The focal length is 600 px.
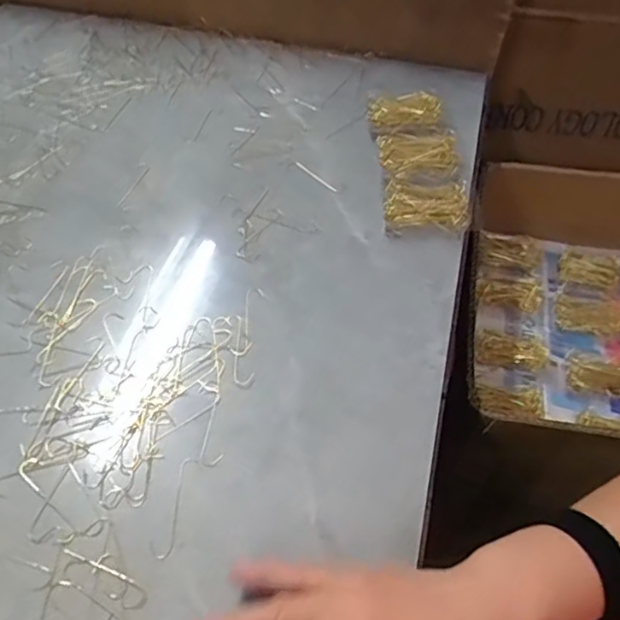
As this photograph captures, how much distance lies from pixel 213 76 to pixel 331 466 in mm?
482

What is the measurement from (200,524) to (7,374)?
0.186m

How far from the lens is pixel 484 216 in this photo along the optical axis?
0.768 metres

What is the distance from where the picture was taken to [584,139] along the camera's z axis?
2.568 feet

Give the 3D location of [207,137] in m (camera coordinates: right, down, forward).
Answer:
(-0.105, -0.175, 0.610)

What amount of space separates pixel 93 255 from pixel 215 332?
13.5 centimetres

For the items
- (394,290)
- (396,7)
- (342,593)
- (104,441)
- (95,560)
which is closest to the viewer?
(342,593)

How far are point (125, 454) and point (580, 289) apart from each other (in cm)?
55.7

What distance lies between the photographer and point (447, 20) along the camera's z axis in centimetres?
61.4

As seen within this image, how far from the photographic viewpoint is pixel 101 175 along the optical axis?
22.45 inches

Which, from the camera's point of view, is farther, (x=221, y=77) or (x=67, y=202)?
(x=221, y=77)

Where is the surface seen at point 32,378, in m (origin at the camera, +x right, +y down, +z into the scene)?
(-0.200, 0.050, 0.433)

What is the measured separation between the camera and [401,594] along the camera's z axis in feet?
1.017

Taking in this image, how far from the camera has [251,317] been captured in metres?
0.465

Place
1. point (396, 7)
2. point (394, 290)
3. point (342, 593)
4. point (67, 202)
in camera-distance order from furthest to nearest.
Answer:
1. point (396, 7)
2. point (67, 202)
3. point (394, 290)
4. point (342, 593)

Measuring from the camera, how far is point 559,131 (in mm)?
775

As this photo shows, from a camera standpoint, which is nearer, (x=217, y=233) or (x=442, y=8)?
(x=217, y=233)

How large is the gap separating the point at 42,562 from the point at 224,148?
0.404 m

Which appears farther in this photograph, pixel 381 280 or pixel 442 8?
pixel 442 8

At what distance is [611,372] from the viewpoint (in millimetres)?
628

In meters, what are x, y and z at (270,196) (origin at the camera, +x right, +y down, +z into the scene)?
(-0.036, -0.103, 0.546)

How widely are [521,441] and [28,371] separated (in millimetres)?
409

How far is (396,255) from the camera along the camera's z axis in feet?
1.669
